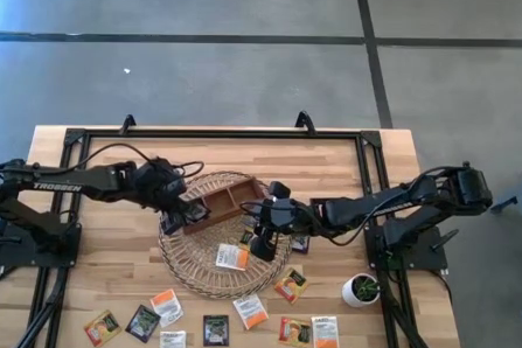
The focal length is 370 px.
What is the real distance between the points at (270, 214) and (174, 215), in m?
0.225
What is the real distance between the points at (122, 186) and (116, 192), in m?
0.018
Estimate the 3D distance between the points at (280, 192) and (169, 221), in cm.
28.0
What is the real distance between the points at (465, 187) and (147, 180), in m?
0.618
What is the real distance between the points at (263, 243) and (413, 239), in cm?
36.0
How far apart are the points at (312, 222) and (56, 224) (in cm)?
61.4
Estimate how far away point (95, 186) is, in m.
0.763
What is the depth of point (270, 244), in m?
0.889
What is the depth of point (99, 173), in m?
0.782
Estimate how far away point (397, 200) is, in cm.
70.8
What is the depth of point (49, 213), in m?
0.910
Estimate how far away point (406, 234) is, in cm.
86.5
